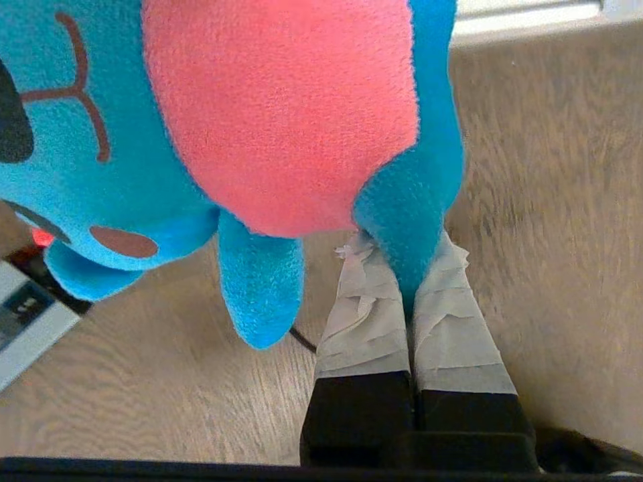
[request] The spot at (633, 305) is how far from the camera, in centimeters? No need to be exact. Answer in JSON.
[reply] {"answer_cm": 84}
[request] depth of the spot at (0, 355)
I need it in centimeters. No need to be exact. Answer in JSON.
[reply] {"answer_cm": 53}
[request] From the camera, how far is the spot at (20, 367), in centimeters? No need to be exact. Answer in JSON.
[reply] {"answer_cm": 53}
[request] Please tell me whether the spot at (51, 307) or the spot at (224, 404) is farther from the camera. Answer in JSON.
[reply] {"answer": "spot at (224, 404)"}
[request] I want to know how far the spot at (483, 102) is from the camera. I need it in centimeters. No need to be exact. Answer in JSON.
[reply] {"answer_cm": 68}
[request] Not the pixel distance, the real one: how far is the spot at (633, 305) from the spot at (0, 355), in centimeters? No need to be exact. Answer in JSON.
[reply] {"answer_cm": 106}
